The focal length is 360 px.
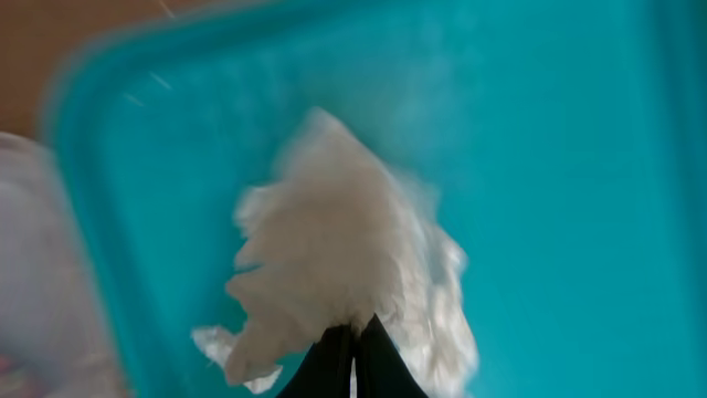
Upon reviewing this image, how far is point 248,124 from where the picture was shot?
0.17 meters

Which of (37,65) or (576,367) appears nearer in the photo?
(37,65)

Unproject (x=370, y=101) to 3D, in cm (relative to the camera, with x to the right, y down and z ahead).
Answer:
(0.8, -4.7, 17.1)

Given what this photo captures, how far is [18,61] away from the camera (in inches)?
6.45

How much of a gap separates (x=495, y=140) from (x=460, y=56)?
0.04 metres

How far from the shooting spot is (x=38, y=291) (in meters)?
0.17

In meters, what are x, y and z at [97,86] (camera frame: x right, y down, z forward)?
(-0.118, -0.052, 0.163)

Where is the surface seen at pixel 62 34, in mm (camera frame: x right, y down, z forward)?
(-134, -76, 162)

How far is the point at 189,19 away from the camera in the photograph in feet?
0.52

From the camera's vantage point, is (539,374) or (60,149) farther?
(539,374)

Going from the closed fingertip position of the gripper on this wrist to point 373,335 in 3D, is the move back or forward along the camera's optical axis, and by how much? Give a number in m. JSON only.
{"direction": "back", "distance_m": 0.019}

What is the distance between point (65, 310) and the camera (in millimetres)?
174

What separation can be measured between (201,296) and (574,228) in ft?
0.63

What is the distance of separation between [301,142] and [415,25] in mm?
77

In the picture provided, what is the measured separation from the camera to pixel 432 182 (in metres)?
0.18

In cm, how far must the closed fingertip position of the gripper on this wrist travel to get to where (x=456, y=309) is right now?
10.2

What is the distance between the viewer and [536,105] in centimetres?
17.4

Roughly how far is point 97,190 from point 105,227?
0.058ft

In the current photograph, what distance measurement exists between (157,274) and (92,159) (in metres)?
0.06

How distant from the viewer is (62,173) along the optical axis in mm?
166

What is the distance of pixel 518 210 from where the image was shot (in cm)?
17.9

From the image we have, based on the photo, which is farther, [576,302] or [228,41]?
[576,302]

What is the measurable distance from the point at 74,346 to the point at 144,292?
1.70 inches

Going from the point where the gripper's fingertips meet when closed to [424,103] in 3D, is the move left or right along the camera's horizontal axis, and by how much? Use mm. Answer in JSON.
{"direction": "right", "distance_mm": 35}

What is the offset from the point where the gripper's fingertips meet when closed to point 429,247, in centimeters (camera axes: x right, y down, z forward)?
(3.8, -1.1, 8.1)
